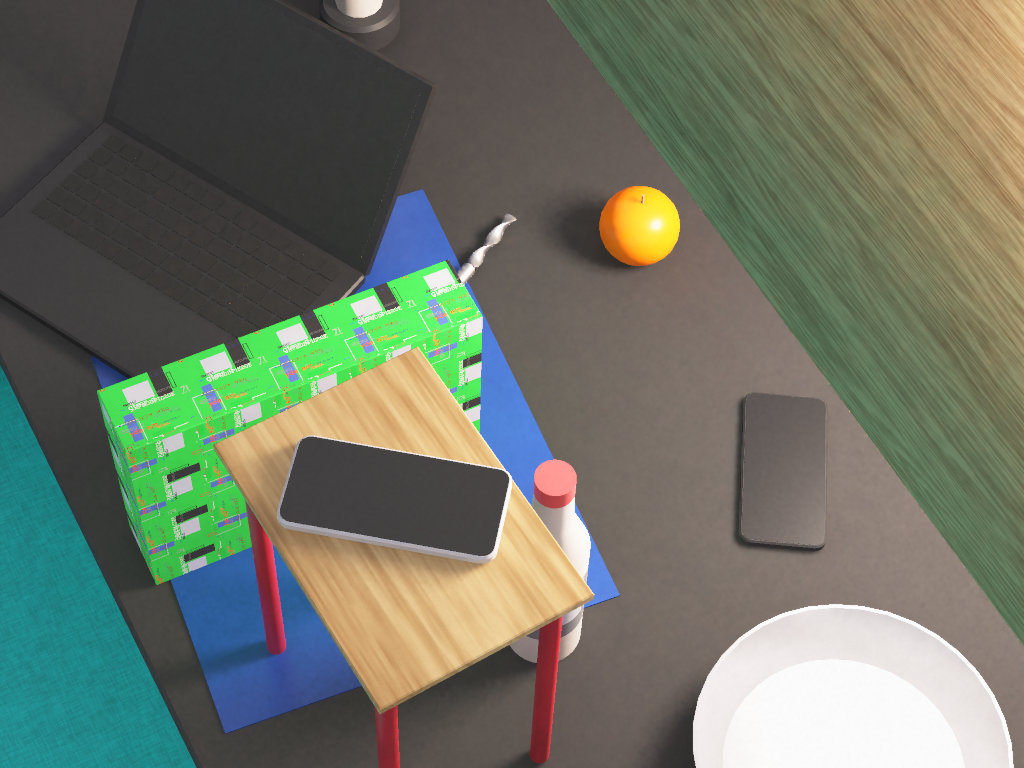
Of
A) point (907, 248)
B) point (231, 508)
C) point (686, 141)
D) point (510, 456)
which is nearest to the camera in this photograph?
point (231, 508)

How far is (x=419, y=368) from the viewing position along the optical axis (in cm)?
148.9

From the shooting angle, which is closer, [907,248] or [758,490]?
[758,490]

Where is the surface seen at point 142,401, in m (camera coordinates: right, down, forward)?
(-0.271, 0.013, 1.562)

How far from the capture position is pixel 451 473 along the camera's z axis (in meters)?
1.432

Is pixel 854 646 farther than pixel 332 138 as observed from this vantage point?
No

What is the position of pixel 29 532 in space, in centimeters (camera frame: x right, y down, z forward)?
(-59.3, 18.2, 261.8)

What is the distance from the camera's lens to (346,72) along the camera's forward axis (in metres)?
1.821

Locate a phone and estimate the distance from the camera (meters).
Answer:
[395, 499], 1.420 meters

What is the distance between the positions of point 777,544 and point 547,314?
0.296 meters

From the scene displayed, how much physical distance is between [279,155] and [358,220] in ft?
0.310

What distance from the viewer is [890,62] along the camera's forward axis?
6.387ft

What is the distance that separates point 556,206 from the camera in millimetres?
1931

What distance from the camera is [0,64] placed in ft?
6.592

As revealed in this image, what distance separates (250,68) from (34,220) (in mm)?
236

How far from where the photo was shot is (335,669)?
65.57 inches

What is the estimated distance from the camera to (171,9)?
188.9 centimetres

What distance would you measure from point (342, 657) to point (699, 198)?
96.1cm
